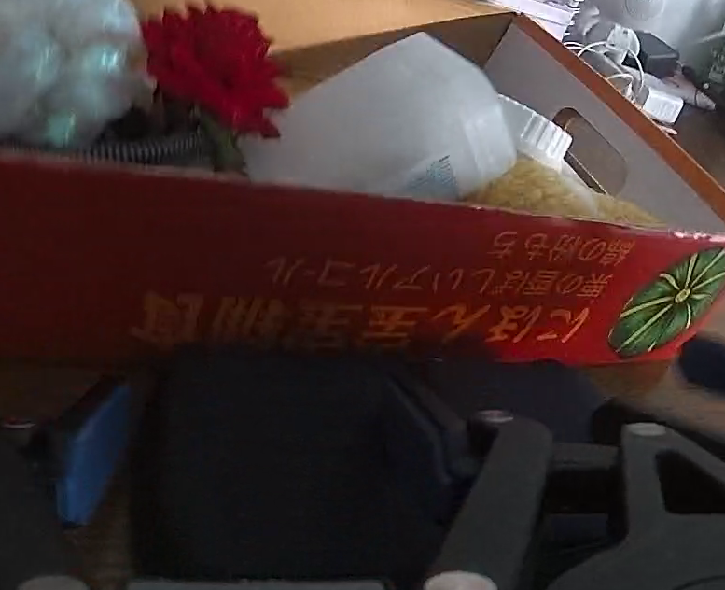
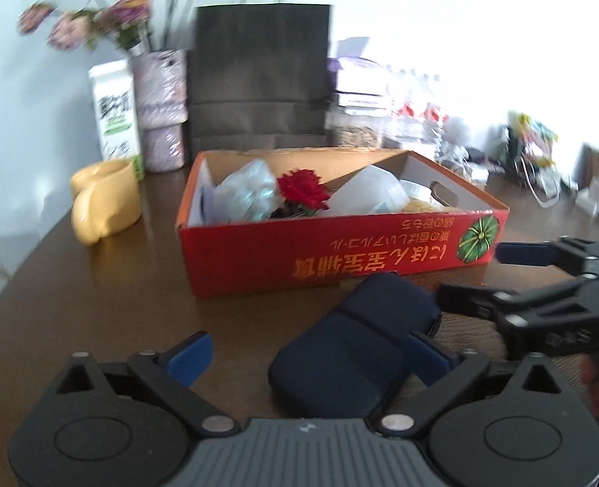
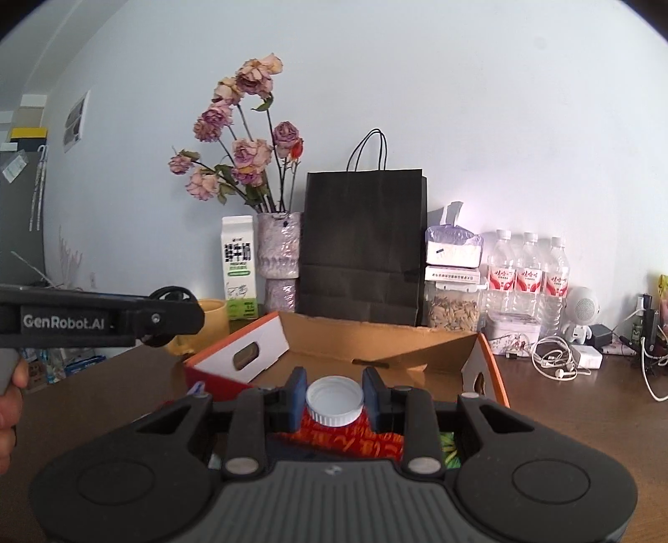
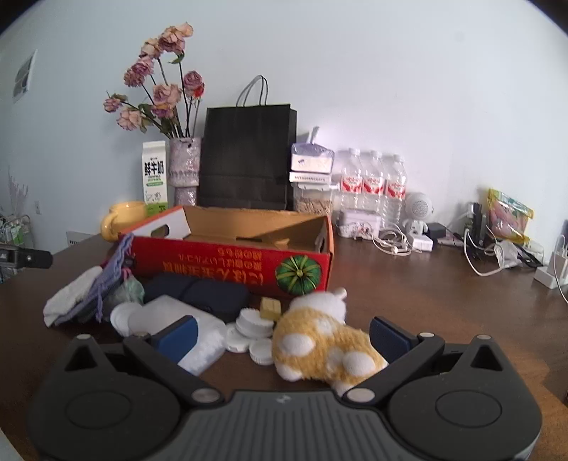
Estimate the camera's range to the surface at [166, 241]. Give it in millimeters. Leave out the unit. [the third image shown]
973
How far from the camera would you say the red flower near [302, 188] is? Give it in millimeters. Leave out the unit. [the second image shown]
302
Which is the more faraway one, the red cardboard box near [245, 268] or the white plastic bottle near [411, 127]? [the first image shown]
white plastic bottle
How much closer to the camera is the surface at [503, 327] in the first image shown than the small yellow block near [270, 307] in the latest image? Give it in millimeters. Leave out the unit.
54
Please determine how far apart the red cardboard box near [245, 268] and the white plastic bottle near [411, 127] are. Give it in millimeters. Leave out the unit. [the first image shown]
82
